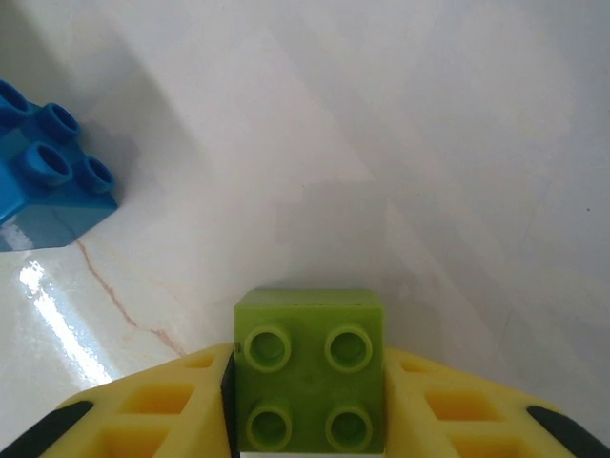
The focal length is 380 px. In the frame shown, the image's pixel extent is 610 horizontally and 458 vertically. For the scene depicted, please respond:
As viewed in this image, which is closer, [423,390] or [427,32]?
[423,390]

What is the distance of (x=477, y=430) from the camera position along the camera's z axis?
5.7 cm

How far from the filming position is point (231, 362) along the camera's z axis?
8.0 centimetres

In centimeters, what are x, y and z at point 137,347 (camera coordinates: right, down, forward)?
(-4.4, 3.1, 9.9)

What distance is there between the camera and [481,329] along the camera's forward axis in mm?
93

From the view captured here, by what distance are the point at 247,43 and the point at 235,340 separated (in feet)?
0.238

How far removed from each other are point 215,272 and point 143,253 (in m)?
0.020

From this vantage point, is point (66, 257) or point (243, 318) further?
point (66, 257)

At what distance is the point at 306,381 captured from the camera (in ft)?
0.251

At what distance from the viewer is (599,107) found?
0.295 ft

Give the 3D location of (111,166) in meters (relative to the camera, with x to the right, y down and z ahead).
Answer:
(-0.051, -0.016, 0.098)

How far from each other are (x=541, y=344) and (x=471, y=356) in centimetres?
1.7

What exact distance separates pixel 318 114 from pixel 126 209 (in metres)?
0.056

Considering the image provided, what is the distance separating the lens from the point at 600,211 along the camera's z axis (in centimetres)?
9.0

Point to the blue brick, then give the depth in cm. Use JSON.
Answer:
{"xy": [48, 172], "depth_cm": 7.4}

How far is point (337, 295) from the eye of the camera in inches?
3.45

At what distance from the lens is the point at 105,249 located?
9.9 centimetres
